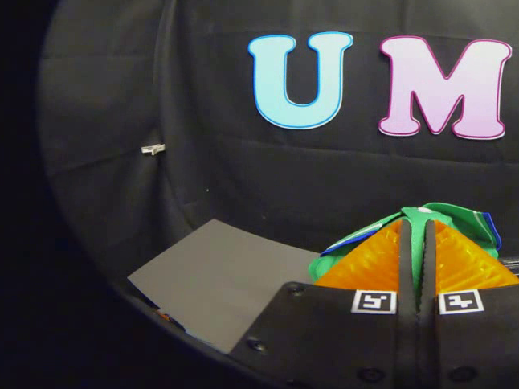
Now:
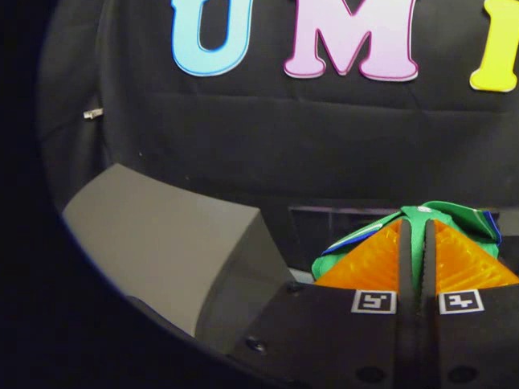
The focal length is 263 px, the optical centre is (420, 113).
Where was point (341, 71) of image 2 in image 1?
[435, 131]
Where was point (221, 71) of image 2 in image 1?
[313, 125]
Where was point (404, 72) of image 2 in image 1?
[493, 132]
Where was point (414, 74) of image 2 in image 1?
[501, 133]
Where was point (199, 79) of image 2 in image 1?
[288, 132]
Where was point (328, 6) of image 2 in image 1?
[422, 69]
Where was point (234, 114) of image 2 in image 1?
[324, 165]
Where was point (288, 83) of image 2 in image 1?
[381, 139]
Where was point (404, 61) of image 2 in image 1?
[493, 122]
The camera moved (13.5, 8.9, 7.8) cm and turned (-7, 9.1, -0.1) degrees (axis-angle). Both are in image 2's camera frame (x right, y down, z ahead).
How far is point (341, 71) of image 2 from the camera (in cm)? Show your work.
Same point in image 1: (435, 131)
Lens distortion: too large to triangulate
Estimated depth ≈ 67.2 cm
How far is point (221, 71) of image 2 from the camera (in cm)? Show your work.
Same point in image 1: (313, 125)
Lens distortion: too large to triangulate
Estimated depth ≈ 59.3 cm
